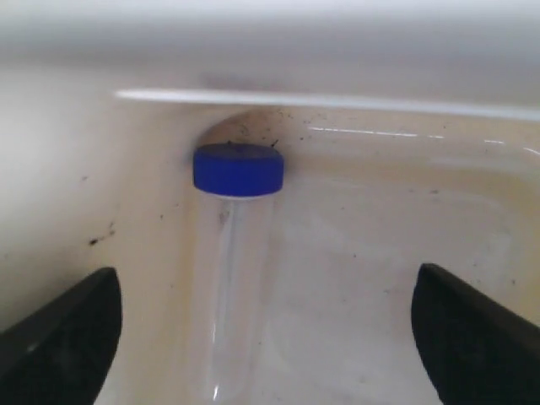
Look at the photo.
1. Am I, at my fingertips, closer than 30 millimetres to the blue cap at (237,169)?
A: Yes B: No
B
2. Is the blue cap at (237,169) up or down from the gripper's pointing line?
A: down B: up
B
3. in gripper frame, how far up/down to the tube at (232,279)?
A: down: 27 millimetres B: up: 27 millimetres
A
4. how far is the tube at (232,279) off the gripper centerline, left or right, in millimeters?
Left: 14 millimetres.
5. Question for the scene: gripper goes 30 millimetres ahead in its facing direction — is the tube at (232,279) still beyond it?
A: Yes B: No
A
